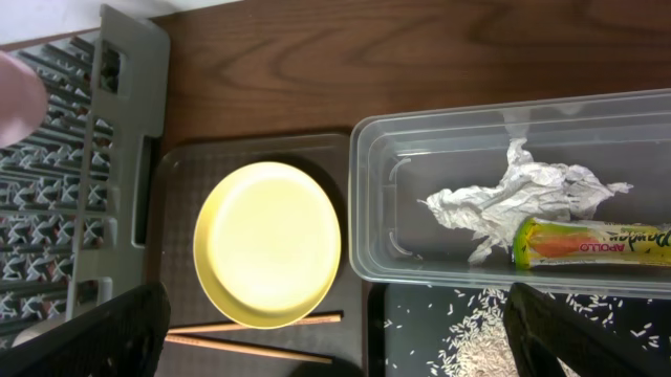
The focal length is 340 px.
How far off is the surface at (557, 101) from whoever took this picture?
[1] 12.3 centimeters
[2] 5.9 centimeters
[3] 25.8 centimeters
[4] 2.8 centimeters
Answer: [3] 25.8 centimeters
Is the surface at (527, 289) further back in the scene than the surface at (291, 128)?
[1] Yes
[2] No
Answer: [2] No
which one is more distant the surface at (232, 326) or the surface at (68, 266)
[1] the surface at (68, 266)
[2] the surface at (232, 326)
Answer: [1] the surface at (68, 266)
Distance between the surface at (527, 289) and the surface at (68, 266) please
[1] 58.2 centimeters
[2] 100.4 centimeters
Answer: [1] 58.2 centimeters
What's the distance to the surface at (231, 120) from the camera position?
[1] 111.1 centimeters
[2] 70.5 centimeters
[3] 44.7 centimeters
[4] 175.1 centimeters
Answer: [3] 44.7 centimeters
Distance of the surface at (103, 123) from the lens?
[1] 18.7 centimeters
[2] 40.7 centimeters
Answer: [2] 40.7 centimeters
